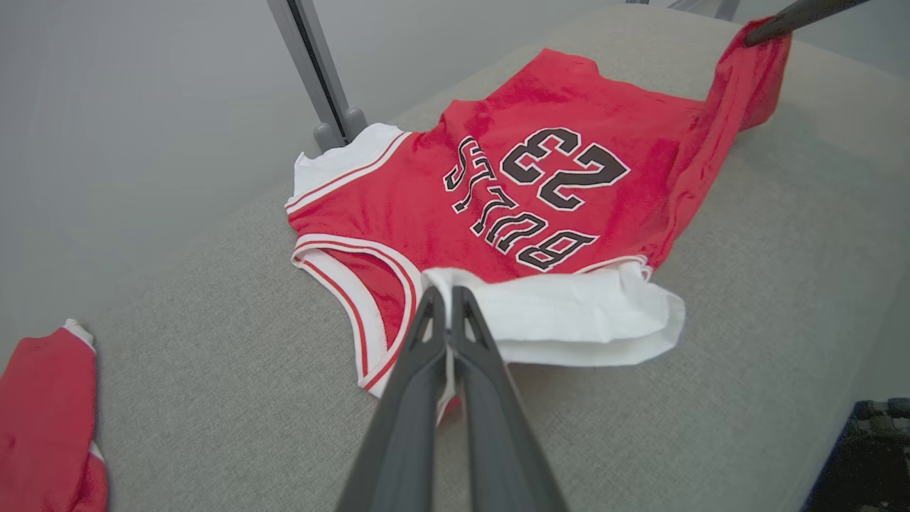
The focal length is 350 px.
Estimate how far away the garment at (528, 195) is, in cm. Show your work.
Real size: about 42.2 cm
Opposite edges: (316, 278), (776, 100)
Size in the image = sqrt((776 - 316)^2 + (278 - 100)^2) = 493 px
Depth = focal length * real size / size in the image = 350 * 42.2 / 493 = 30.0 cm
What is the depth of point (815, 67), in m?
0.381
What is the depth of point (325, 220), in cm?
31.2
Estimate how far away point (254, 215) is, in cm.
35.3
